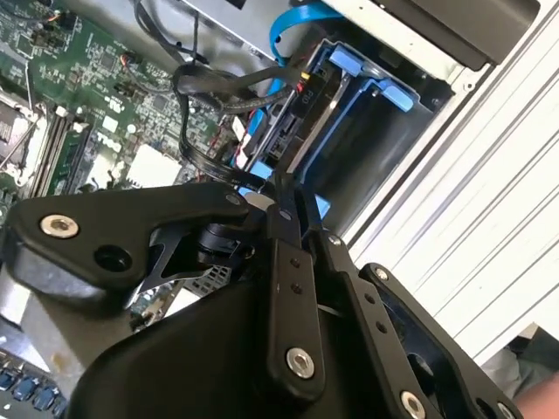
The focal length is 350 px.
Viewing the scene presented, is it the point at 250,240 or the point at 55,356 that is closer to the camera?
the point at 55,356

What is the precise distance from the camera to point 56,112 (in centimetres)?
33.6

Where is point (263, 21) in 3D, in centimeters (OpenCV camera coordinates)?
(-1.0, -12.3, 22.7)

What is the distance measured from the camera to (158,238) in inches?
3.48

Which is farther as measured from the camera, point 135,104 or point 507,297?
point 507,297

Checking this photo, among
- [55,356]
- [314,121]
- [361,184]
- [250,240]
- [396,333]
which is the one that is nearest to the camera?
[55,356]

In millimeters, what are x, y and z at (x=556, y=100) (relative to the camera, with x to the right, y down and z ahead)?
(245, -94, 301)

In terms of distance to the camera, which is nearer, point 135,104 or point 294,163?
point 294,163

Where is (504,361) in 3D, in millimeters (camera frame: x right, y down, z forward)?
(433, 295, 654)

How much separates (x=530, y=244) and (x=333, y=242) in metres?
0.336

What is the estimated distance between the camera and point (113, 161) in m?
0.365

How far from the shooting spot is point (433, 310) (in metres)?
0.402

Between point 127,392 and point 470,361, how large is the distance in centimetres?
8.5

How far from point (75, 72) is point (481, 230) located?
441mm

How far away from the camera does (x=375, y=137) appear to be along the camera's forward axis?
0.262 metres

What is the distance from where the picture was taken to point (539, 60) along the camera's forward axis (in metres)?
0.292

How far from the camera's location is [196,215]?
0.096 m

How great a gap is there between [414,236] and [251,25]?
0.878 feet

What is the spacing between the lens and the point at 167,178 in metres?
0.358

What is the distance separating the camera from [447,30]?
152 millimetres

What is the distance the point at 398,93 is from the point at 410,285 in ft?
0.922

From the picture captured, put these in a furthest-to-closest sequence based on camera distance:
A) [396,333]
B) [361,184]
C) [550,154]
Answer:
[550,154]
[361,184]
[396,333]

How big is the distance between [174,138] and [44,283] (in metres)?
0.302
